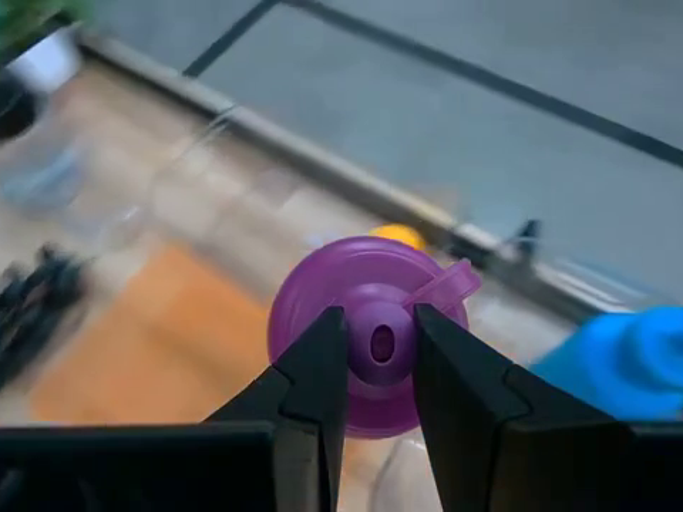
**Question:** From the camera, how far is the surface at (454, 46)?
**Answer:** 1828 mm

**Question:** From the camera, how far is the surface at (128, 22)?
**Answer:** 2003 mm

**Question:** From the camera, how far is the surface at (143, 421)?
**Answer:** 435 mm

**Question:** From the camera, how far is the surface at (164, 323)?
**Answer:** 475 mm

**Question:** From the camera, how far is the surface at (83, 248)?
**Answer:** 519 mm

